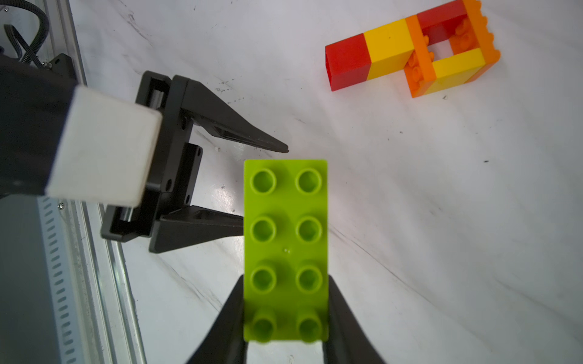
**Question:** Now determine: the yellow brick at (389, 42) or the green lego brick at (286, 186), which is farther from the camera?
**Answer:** yellow brick

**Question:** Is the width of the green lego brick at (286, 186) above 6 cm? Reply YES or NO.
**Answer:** NO.

